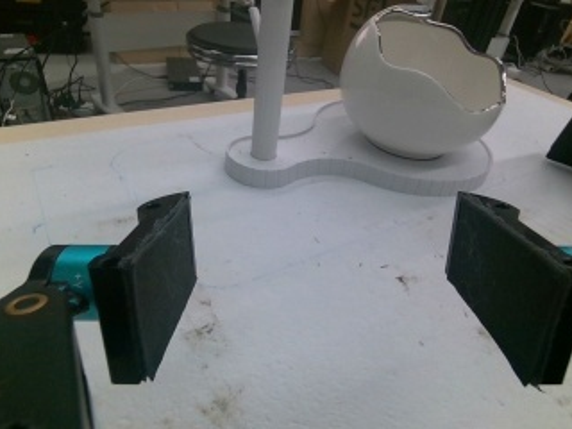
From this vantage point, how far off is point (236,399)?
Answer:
That's 16.3 cm.
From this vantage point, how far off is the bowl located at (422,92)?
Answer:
That's 27.0 cm.
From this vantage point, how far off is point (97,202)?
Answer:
That's 25.7 cm.
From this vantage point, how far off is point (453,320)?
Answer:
That's 21.2 cm.
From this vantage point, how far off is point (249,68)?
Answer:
That's 103.7 cm.
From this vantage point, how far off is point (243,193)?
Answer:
That's 28.5 cm.
